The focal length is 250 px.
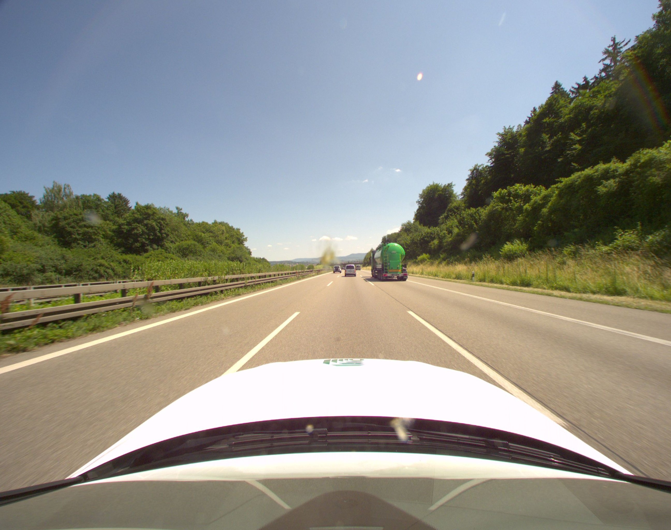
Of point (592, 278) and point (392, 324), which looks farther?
point (592, 278)

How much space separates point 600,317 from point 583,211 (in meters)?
15.7

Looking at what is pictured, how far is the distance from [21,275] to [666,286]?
47897 millimetres

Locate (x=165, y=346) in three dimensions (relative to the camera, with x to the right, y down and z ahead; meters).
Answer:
(-3.47, 1.62, 4.99)

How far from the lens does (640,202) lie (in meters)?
14.0

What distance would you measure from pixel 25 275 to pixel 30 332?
33.5 m

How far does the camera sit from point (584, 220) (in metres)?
19.1

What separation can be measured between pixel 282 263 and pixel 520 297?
27336 mm

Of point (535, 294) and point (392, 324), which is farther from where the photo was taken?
point (535, 294)

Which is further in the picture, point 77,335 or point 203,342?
point 77,335

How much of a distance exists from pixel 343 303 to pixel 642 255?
577 inches

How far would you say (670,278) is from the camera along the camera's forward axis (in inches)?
388

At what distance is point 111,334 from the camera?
596 cm

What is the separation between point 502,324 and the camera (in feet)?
20.3

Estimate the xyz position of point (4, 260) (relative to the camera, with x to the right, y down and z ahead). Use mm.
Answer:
(-34052, -336, 25468)

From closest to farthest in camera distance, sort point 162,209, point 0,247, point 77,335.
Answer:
point 77,335
point 0,247
point 162,209

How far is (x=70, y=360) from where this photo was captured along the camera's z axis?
14.1 feet

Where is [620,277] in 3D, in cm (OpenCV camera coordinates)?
(1249, 59, 1120)

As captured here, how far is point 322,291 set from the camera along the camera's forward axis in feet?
51.2

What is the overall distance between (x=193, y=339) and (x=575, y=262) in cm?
1982

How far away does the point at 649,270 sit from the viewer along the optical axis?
10815 mm

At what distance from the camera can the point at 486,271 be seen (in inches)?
831

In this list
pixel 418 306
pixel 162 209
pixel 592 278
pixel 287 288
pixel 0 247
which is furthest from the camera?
pixel 162 209
